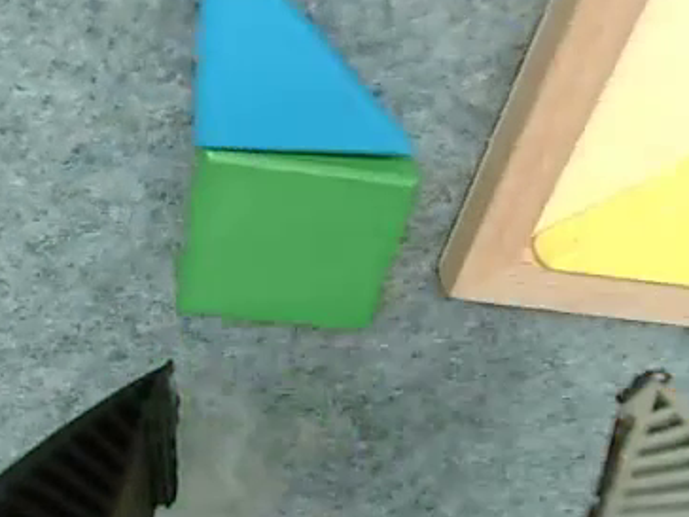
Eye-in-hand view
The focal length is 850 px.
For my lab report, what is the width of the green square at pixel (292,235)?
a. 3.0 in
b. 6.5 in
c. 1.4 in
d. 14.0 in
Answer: c.
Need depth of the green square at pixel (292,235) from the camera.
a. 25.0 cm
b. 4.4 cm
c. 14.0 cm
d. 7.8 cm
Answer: c.
